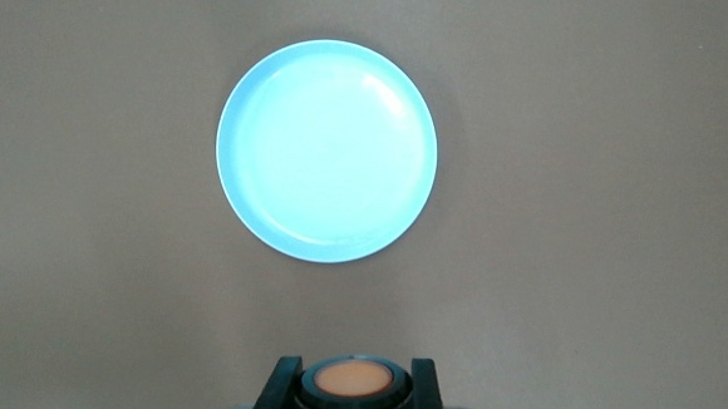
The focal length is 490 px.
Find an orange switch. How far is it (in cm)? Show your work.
Location: (352, 378)
Edges: (314, 378), (392, 378)
Apparent size = 392 - 314 = 78 px
True size ≈ 2.3 cm
Distance = focal length * true size / apparent size = 490 * 2.3 / 78 = 14.4 cm
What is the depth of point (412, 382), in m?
0.146
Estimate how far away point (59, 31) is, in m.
0.410
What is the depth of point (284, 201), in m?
0.431
